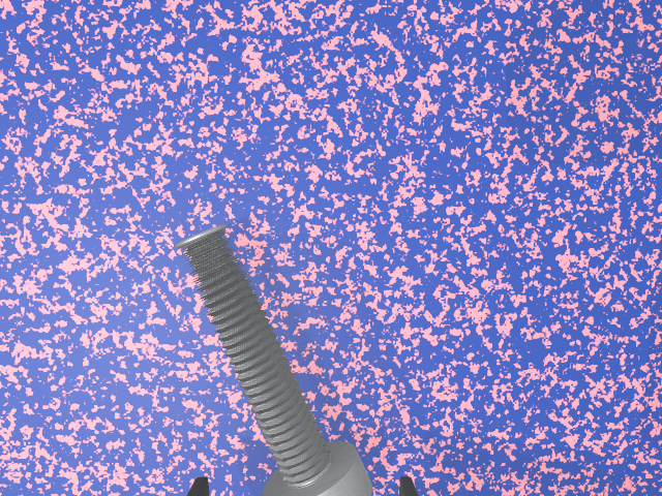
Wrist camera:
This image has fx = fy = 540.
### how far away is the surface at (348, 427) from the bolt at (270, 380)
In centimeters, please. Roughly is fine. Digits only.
3

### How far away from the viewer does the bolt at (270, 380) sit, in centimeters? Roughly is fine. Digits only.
11

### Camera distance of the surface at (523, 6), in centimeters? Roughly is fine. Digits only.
13

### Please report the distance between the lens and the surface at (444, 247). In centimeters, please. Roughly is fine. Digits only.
13

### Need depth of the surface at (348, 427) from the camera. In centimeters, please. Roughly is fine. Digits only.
13

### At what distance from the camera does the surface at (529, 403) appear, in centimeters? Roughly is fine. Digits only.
13

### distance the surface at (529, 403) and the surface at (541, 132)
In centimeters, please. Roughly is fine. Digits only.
7

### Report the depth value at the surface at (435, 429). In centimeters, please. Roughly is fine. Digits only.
13

